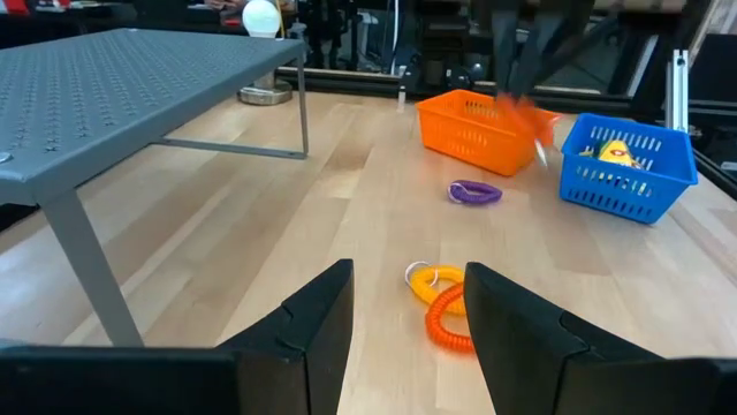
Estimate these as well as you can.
Input: Pulling the blue basket at pixel (630, 191) to centre it in the picture: is the leading edge its left or right side?
Output: left
Input: To get rid of the blue basket at pixel (630, 191) with a single half-width crop, which side should I cut away, right or left?
Output: right
